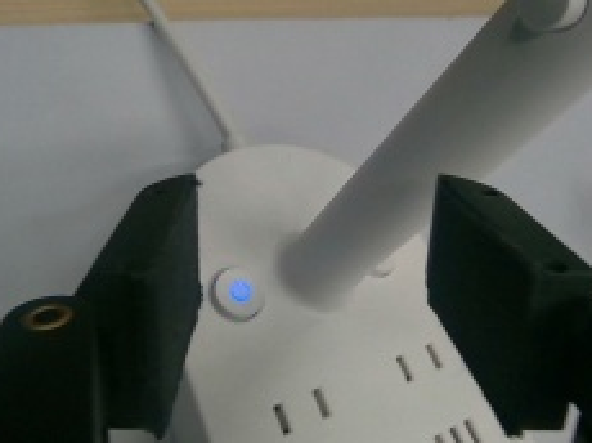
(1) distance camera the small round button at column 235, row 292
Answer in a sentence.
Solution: The camera depth at the small round button at column 235, row 292 is 15.9 cm.
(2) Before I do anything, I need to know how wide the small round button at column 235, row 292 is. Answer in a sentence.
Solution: The real width of the small round button at column 235, row 292 is roughly 1.5 cm.
